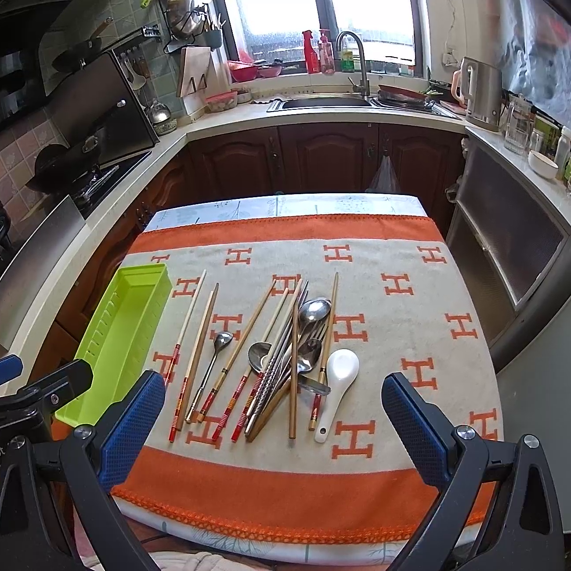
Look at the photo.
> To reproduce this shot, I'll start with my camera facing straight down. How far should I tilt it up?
42°
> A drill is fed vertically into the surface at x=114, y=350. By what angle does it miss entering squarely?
2°
